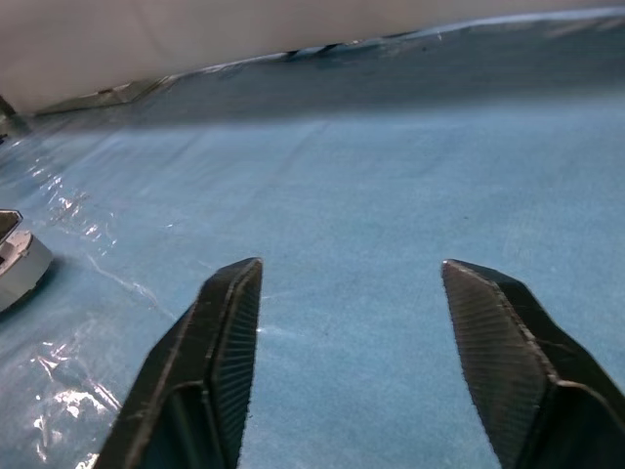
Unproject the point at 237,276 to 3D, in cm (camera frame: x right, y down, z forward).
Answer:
(-1.6, 0.9, 8.4)

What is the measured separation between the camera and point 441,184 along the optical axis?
25.2cm

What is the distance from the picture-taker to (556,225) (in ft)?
0.642

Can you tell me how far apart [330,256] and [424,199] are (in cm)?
7.1

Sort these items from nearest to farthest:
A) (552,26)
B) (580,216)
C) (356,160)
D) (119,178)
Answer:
(580,216), (356,160), (552,26), (119,178)

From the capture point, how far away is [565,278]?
0.172m

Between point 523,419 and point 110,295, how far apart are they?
0.299 meters

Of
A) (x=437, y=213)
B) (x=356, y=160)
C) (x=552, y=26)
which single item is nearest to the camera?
(x=437, y=213)

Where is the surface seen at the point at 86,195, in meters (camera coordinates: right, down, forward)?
(-0.274, -0.050, 0.466)

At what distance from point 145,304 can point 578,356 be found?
0.268 metres

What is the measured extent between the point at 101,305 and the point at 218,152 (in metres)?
0.207

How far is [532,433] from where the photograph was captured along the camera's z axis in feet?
0.209

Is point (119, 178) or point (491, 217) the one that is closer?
point (491, 217)

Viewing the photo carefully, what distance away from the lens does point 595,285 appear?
16.5 cm

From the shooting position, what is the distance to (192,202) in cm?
36.2

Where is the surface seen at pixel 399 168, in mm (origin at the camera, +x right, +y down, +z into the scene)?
(66, -50, 284)

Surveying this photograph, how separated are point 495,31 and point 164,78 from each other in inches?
25.83

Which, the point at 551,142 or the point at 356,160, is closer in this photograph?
the point at 551,142

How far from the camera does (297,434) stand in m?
0.163

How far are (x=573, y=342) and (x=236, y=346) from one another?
59 millimetres

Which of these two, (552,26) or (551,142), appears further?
(552,26)

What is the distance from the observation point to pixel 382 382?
0.166 metres

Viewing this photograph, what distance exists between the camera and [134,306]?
0.907 ft
